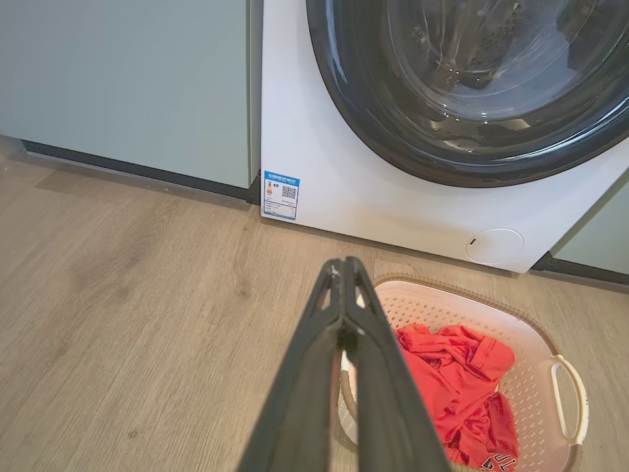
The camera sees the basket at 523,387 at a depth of 0.440m.
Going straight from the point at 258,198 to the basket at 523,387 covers 0.597m.
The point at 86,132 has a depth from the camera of 0.624m.
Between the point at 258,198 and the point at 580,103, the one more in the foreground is the point at 580,103.
